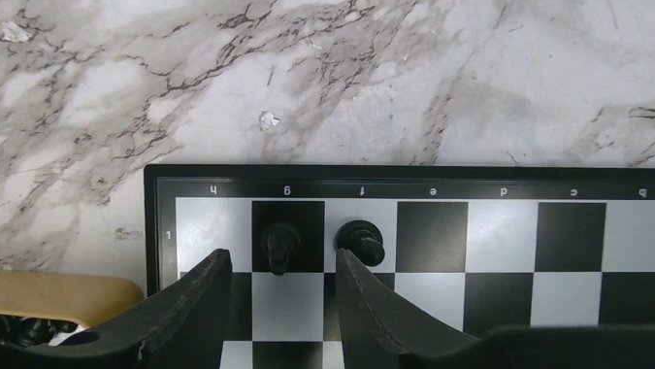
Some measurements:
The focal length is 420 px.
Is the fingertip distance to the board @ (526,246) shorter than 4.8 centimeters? no
